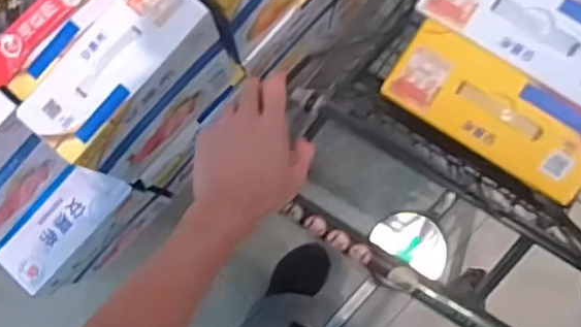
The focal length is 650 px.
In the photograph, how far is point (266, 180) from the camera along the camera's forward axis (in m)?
0.596

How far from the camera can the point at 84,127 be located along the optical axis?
0.850 m

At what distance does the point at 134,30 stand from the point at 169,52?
5.5 centimetres

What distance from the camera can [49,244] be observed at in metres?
1.200

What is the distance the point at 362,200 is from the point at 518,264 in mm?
374

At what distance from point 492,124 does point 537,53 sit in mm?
103

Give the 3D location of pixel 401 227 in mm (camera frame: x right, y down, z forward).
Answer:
(271, 163, 1654)

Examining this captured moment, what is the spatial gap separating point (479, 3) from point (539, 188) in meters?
0.247

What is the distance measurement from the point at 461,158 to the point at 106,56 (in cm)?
49.1

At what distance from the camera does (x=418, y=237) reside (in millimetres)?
1678

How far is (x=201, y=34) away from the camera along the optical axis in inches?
35.51

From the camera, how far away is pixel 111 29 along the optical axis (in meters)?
0.869

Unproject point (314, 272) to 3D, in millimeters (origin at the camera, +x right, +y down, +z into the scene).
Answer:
(55, 277, 1633)

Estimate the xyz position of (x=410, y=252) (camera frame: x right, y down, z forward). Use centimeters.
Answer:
(29.5, 22.7, 166.7)

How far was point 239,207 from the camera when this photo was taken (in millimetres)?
569

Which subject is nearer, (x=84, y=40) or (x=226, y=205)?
(x=226, y=205)

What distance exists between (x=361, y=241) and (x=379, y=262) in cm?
2.5

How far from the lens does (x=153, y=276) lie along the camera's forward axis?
48.1 centimetres

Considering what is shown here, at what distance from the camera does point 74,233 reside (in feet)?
3.950
